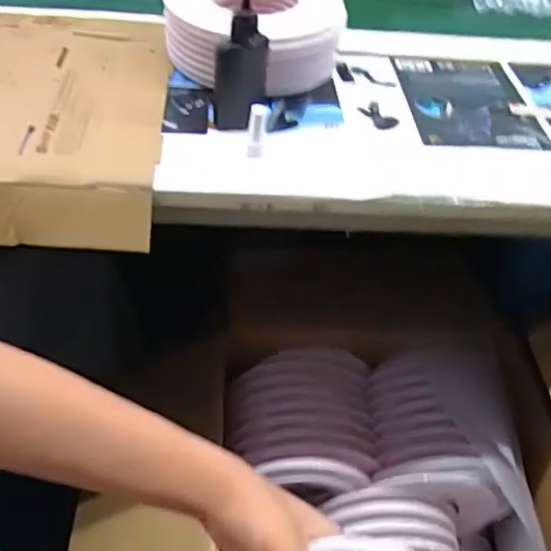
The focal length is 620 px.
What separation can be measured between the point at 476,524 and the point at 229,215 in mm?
591

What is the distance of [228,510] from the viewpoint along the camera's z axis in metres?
0.472

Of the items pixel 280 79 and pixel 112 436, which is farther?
pixel 280 79

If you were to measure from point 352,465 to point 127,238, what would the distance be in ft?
1.414

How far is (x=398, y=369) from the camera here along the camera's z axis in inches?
35.60

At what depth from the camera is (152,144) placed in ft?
1.935

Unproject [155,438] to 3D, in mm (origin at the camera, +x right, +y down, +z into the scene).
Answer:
(-89, 118, 481)

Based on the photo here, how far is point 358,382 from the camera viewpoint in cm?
89.9

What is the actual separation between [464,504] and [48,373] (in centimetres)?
60.4

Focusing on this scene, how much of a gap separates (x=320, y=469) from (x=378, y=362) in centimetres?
19.1

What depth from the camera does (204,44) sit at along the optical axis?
0.604 meters

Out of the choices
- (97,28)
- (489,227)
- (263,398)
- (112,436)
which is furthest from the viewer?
(263,398)

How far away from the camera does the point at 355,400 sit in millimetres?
872

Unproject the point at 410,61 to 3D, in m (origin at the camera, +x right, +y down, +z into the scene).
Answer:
(0.163, -0.258, 0.727)

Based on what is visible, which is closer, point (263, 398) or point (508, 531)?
point (263, 398)

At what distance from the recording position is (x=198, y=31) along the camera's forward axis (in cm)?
59.4

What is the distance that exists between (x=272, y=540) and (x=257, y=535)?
0.011 metres

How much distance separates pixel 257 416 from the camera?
2.693 feet

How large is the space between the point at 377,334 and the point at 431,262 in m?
0.129

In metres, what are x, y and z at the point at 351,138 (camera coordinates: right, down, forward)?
(0.078, -0.142, 0.629)

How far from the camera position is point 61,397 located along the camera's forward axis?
462mm

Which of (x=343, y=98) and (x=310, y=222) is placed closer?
(x=310, y=222)

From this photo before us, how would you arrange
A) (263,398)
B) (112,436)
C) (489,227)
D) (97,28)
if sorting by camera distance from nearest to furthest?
(112,436), (489,227), (97,28), (263,398)
